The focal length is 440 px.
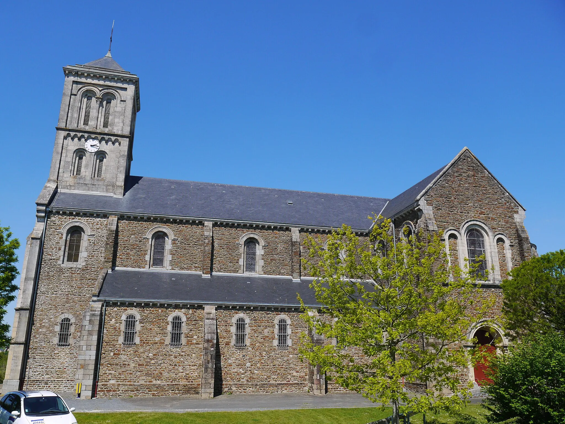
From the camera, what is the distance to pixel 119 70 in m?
29.6

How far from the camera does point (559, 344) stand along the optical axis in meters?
13.7

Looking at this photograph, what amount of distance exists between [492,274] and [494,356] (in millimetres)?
8924

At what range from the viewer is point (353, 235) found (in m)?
14.6

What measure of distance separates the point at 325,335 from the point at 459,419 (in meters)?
6.29

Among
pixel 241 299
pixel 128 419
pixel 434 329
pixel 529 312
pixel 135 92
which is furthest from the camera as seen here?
pixel 135 92

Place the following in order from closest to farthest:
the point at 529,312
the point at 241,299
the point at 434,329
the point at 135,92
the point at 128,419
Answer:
the point at 434,329, the point at 128,419, the point at 529,312, the point at 241,299, the point at 135,92

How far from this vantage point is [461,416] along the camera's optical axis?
603 inches

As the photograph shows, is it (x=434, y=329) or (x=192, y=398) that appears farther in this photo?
(x=192, y=398)

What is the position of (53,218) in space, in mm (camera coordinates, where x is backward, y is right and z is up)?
(-24125, -12461, -368)

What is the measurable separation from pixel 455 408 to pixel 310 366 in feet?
34.9

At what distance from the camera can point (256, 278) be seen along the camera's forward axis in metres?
25.5

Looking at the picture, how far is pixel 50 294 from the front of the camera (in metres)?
22.8

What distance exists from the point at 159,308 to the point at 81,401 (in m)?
5.05

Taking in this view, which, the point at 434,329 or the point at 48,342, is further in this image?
the point at 48,342

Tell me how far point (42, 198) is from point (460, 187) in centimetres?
2295

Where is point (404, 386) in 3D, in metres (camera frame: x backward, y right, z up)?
(-23.50, 6.48, -9.26)

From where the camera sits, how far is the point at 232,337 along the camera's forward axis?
72.5ft

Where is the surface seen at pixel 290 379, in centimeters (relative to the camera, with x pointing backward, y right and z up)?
(-2234, 42, -847)

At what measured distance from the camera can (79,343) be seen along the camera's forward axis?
21.5m

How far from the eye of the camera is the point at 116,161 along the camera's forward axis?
91.5 feet

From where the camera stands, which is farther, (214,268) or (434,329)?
(214,268)

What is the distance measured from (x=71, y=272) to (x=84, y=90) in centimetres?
1234
